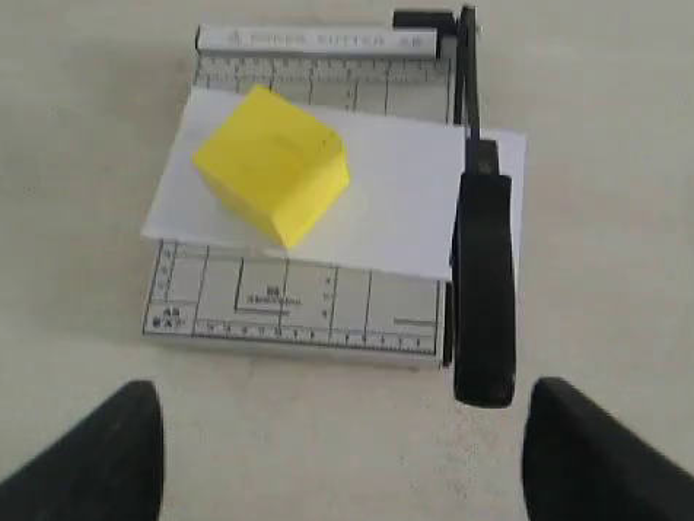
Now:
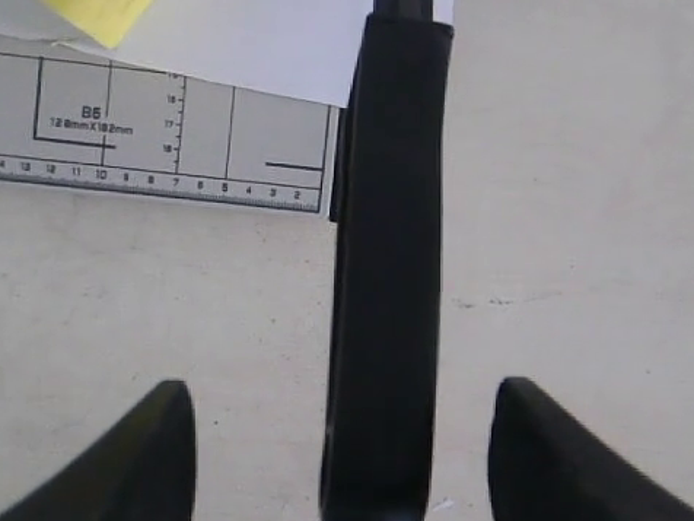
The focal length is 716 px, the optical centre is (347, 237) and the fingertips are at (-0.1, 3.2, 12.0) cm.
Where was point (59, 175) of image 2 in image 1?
[249, 333]
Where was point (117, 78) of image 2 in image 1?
[291, 270]
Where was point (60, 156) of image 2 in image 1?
[251, 320]
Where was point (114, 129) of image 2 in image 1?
[288, 301]
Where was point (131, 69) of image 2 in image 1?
[301, 264]
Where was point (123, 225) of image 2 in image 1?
[286, 381]
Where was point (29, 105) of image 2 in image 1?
[233, 289]
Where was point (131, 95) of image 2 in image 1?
[301, 279]
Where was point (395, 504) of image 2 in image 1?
[494, 382]
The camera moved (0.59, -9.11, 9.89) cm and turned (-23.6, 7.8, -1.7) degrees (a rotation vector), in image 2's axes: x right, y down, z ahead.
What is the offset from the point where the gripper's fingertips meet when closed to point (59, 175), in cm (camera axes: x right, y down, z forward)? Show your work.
Match in image 1: (249, 333)
Lens distortion: small
Corrected for the turn = (249, 333) rotated by (23.6, -7.8, 1.7) degrees = (142, 25)
Parallax in y = 25 − 175 = -150 px
Pixels from centre = 25 − 237 = -212 px
Depth = (focal length × move down − pixels from centre × move ahead) ÷ parallax = (716 × (-9.11) − (-212) × 9.89) ÷ (-150) = (-6522.76 − (-2096.68)) ÷ (-150) = -4426.08 ÷ (-150) = 29.5 cm
Right of the camera = (x − centre x) × depth ÷ focal length = (59 − 347) × 29.5 ÷ 716 = -11.9 cm
Down from the camera = (y − centre y) × depth ÷ focal length = (175 − 237) × 29.5 ÷ 716 = -2.6 cm
Offset = (right, down, depth) − fingertips = (-11.9, -2.6, 29.5) − (-0.1, 3.2, 12.0) = (-11.8, -5.8, 17.5) cm
Is that point where the fingertips would close? no
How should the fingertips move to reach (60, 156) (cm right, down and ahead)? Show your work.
Match in image 1: (251, 320)
Lens distortion: small
Corrected for the turn = (251, 320) rotated by (23.6, -7.8, 1.7) degrees = (144, 11)
Parallax in y = 11 − 156 = -145 px
Pixels from centre = 11 − 237 = -226 px
Depth = (focal length × move down − pixels from centre × move ahead) ÷ parallax = (716 × (-9.11) − (-226) × 9.89) ÷ (-145) = (-6522.76 − (-2235.14)) ÷ (-145) = -4287.62 ÷ (-145) = 29.6 cm
Right of the camera = (x − centre x) × depth ÷ focal length = (60 − 347) × 29.6 ÷ 716 = -11.9 cm
Down from the camera = (y − centre y) × depth ÷ focal length = (156 − 237) × 29.6 ÷ 716 = -3.3 cm
Offset = (right, down, depth) − fingertips = (-11.9, -3.3, 29.6) − (-0.1, 3.2, 12.0) = (-11.8, -6.5, 17.6) cm
Is that point where the fingertips would close? no
